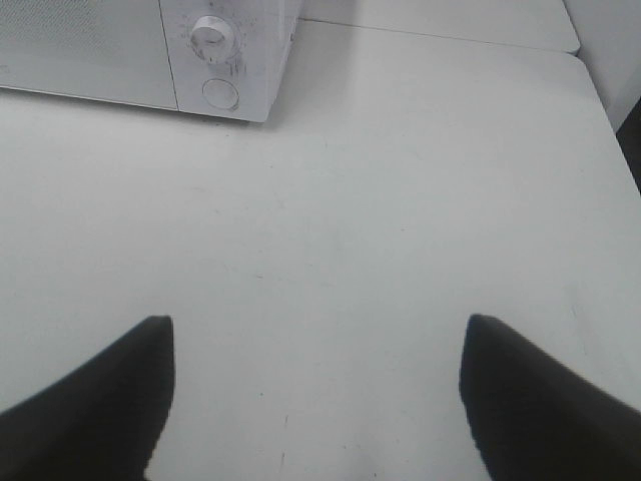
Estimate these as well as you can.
### Would you agree or disagree with calling it a mistake to say the round button located at (221, 94) is left of the gripper from the camera's view?
(A) agree
(B) disagree
B

### After a left-right mirror of this image, would the round button located at (221, 94) sit in the right or left half?
(A) right
(B) left
A

